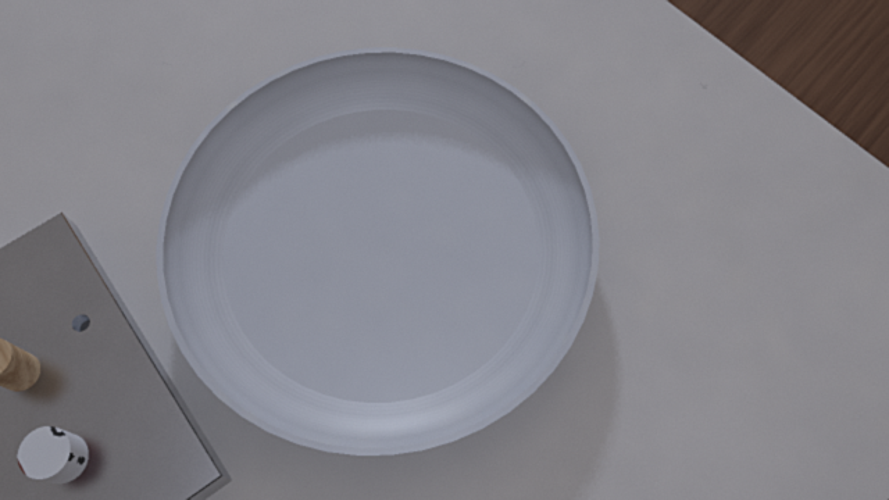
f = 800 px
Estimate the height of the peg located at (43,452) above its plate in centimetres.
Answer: 1.4 cm
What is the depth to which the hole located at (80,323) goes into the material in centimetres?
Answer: 0.6 cm
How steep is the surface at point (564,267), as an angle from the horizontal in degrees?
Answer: 30°
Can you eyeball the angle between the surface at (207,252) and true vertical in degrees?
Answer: 65°
